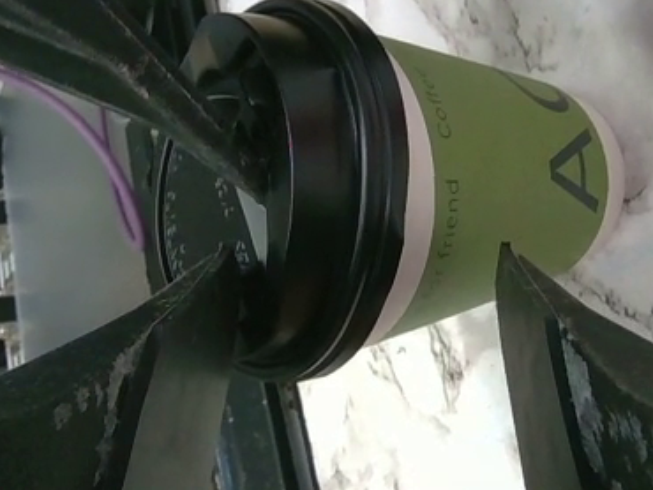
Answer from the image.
Along the viewing direction, how far away is pixel column 459, row 400? Reply in plain English.
In this image, the depth of pixel column 459, row 400 is roughly 273 mm.
Along the viewing direction, how far away is pixel column 394, row 29? Reply in plain English.
In this image, the depth of pixel column 394, row 29 is roughly 288 mm.
Along the viewing direction, how far away is pixel column 450, row 20? Reply in plain English.
In this image, the depth of pixel column 450, row 20 is roughly 261 mm.
Along the viewing direction, how far away is pixel column 576, row 178? Reply in plain English.
In this image, the depth of pixel column 576, row 178 is roughly 183 mm.
Along the viewing direction, how far away is pixel column 355, row 51? Reply in plain English.
In this image, the depth of pixel column 355, row 51 is roughly 136 mm.
